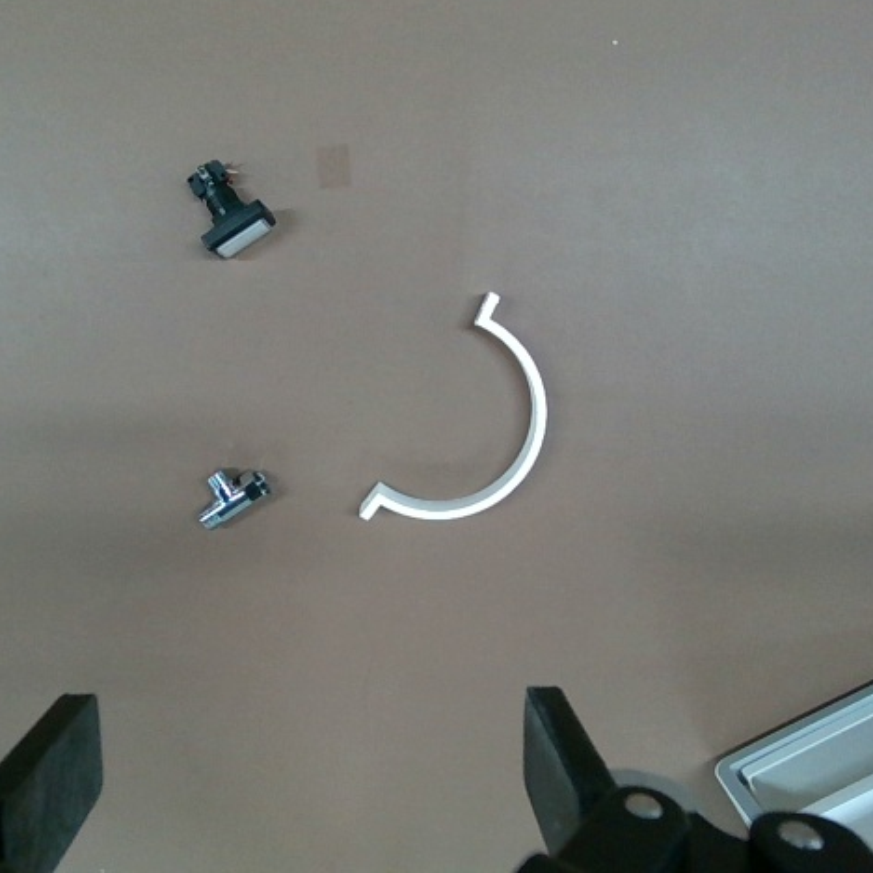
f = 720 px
how far left or right do the fingers have to go to be in line with the small shiny metal fitting
In m, please. -> Left 0.087 metres
